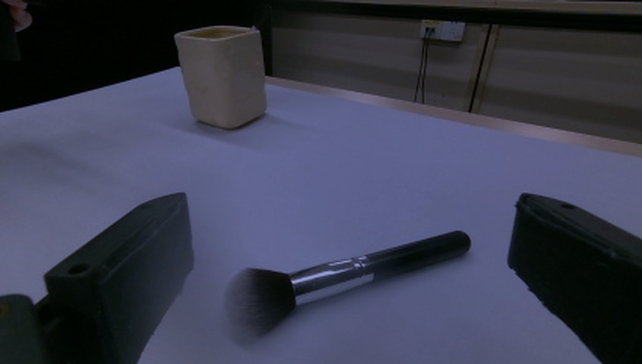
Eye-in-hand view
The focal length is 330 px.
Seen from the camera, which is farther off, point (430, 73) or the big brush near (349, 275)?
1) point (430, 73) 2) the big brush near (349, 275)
1)
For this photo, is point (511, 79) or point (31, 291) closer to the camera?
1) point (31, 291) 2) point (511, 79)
1)
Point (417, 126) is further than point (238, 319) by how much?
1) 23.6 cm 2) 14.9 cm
1)
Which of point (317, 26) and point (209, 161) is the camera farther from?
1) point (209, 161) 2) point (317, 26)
2)
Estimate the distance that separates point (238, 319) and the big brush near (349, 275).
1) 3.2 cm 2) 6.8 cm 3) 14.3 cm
2)
